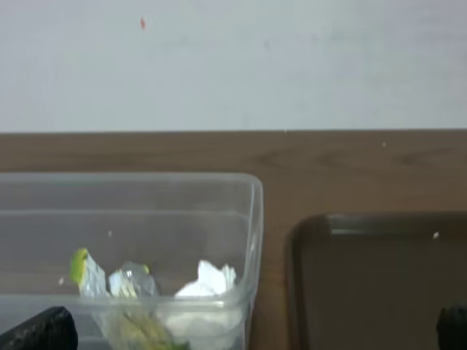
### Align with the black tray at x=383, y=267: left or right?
right

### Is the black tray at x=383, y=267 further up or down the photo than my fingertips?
up

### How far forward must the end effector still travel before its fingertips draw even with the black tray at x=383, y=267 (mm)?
209

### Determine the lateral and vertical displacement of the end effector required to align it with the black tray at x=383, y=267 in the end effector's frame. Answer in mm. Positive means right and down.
[112, 143]

